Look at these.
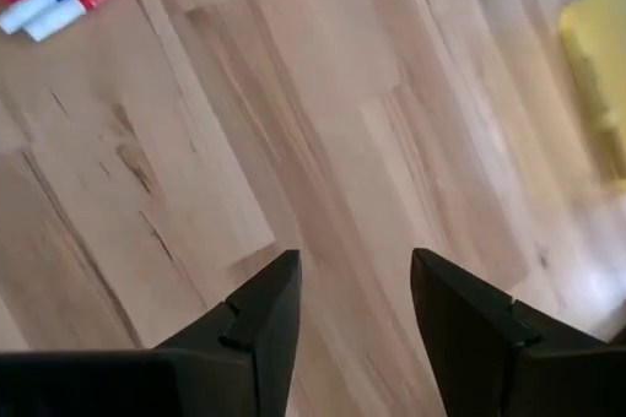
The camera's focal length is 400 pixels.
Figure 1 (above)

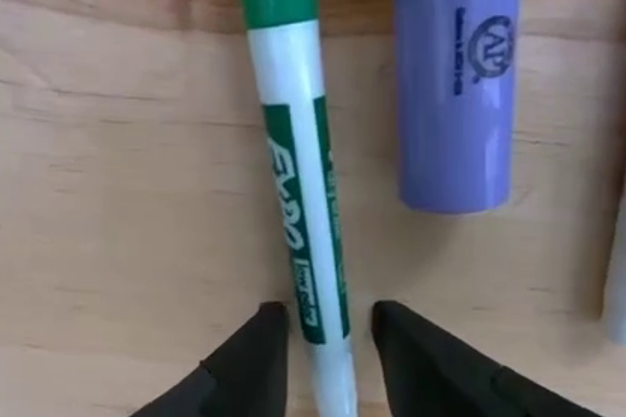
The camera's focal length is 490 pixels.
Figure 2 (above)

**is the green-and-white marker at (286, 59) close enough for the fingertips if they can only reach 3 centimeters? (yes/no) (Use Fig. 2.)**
No.

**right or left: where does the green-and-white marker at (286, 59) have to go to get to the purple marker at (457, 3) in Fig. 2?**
Right.

